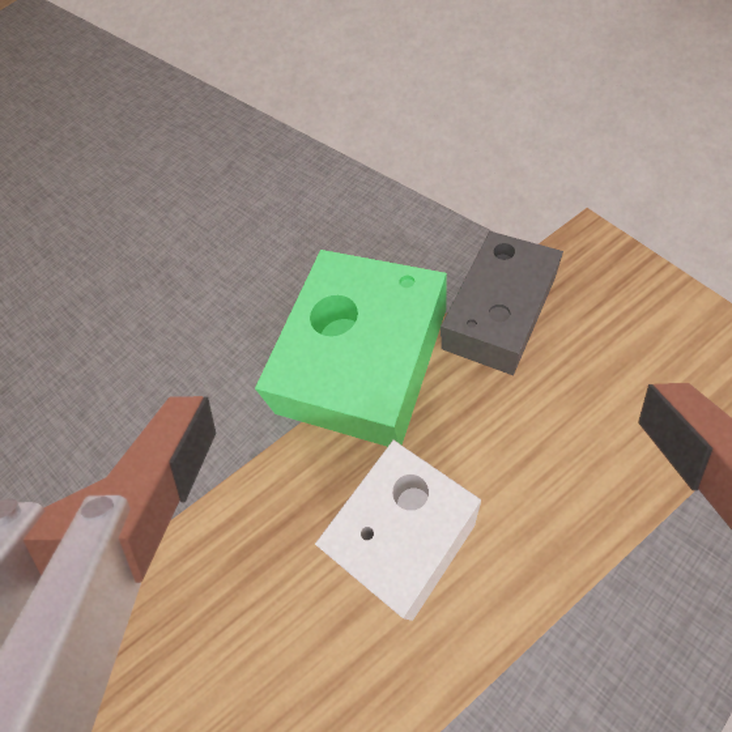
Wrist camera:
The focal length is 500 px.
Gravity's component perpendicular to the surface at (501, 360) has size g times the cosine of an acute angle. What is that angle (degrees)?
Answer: 90 degrees
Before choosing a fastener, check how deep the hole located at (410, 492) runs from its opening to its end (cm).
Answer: 3.0 cm
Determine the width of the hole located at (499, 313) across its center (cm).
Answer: 1.5 cm
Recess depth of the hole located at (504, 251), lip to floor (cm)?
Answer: 1.3 cm
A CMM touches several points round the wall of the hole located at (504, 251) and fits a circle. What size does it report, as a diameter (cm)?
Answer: 1.6 cm
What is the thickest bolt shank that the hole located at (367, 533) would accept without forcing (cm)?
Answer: 0.7 cm
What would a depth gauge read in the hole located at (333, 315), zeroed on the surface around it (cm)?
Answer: 3.2 cm
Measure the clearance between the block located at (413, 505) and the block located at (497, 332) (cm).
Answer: 10.0 cm
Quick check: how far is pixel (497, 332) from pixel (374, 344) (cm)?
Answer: 8.4 cm
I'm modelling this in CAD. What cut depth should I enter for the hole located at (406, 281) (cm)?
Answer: 0.5 cm
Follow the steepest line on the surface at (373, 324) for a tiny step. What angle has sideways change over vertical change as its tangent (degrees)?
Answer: 90 degrees
